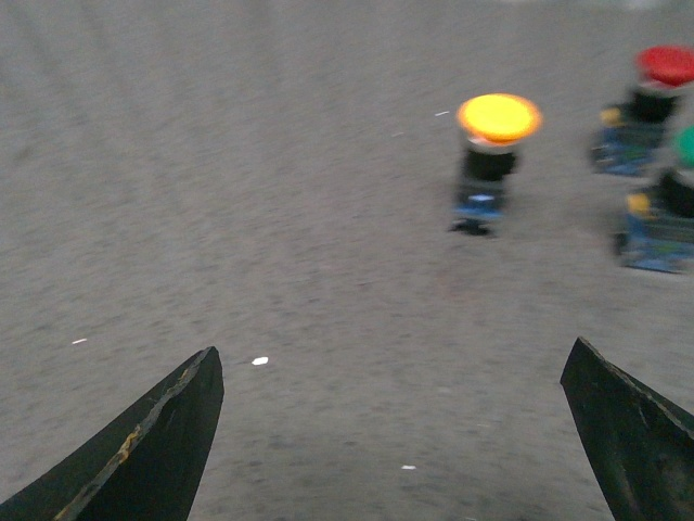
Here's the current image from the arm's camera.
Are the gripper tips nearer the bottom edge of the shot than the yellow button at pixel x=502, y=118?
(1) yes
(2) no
1

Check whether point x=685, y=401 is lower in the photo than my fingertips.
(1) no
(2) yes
2

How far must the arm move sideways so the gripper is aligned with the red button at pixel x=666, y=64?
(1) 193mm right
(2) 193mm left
1

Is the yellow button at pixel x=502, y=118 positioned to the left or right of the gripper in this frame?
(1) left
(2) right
2

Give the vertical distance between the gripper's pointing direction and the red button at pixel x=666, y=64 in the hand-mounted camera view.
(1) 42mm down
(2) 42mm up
2

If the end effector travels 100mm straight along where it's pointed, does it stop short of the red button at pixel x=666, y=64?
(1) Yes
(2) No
1

